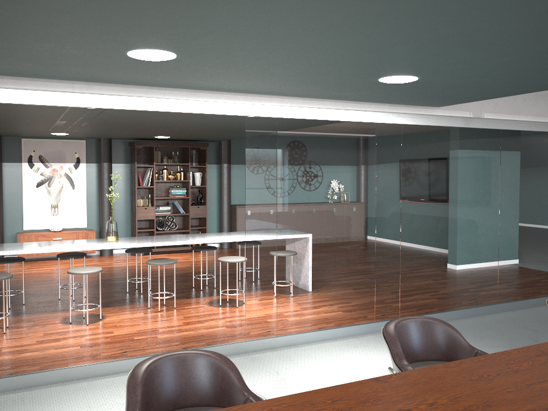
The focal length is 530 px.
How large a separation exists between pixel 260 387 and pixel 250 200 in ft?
4.64

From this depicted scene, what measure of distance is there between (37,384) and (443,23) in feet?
10.8

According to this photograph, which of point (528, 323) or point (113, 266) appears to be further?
point (113, 266)

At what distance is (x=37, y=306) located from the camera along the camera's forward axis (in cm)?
566

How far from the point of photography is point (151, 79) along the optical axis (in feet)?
11.1

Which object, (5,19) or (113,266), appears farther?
(113,266)

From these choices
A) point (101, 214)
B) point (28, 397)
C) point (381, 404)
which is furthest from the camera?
point (101, 214)

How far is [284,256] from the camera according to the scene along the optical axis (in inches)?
171

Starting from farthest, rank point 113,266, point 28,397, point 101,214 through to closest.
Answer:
point 101,214 > point 113,266 > point 28,397

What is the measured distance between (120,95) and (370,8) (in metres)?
2.24

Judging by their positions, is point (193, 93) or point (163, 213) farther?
point (163, 213)

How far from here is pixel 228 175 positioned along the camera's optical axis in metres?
10.1

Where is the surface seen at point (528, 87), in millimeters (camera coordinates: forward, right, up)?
(3715, 1782, 829)

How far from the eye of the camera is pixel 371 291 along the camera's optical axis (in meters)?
4.76

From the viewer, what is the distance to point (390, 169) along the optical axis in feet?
15.7

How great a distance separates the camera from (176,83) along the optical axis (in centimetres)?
353

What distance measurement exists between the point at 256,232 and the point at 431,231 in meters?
1.82

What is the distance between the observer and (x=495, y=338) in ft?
15.2

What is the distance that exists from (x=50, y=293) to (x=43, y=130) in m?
2.44

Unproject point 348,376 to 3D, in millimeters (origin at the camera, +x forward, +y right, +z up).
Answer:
(3757, 526, -1203)

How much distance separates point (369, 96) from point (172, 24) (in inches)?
91.4

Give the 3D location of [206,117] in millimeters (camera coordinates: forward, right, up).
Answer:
(5727, -733, 953)

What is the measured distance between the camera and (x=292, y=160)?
4.33 meters
